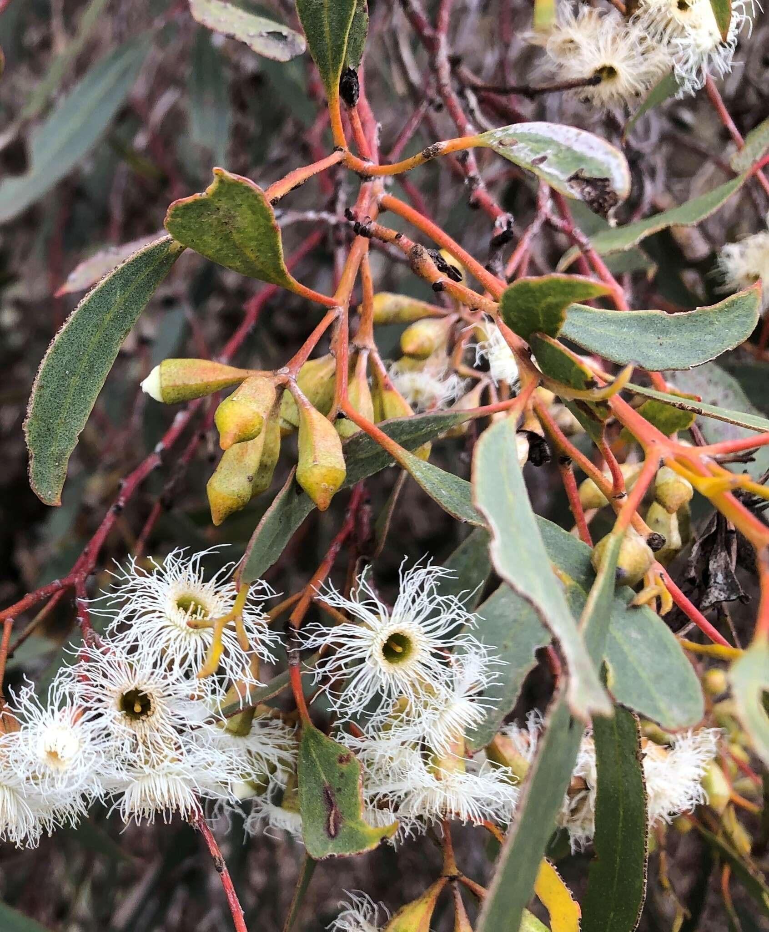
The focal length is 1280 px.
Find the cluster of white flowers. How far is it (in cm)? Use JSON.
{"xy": [413, 703], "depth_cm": 20.4}
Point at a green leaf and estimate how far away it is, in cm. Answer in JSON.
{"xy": [530, 557], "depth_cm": 15.5}
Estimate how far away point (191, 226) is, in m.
0.179
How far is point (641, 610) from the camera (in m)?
0.180
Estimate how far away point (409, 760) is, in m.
0.203
